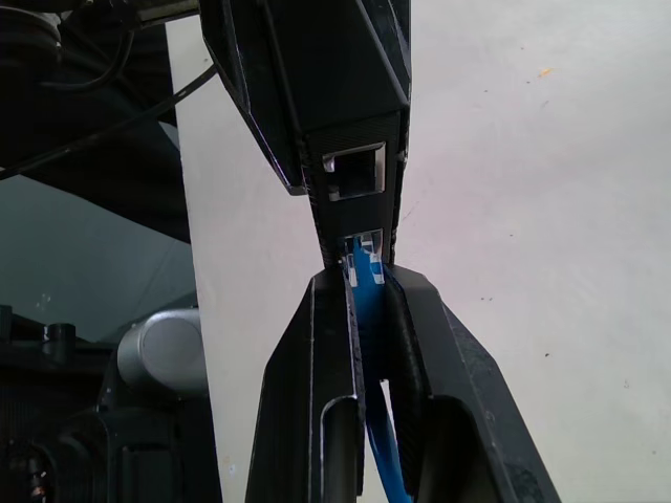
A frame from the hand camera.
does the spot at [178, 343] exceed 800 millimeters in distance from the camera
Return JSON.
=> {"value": false}
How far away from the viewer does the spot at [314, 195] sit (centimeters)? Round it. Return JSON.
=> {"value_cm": 8}
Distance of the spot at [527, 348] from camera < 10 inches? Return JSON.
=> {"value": true}
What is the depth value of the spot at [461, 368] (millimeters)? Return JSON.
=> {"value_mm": 64}
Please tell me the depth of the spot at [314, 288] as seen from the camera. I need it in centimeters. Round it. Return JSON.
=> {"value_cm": 8}
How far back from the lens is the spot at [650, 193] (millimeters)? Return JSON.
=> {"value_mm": 187}
